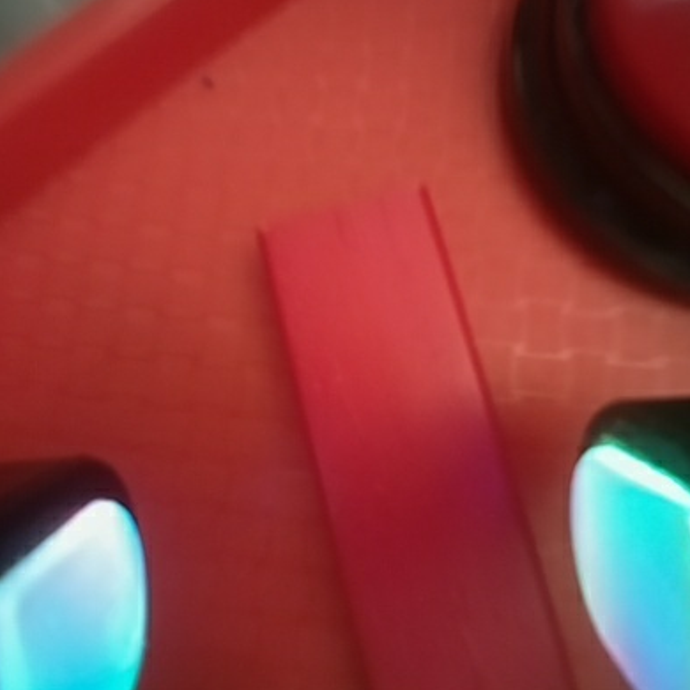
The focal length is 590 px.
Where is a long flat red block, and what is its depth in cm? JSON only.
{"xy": [393, 437], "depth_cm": 8.8}
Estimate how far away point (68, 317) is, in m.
0.107
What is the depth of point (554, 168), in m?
0.103
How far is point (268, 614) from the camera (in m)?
0.096
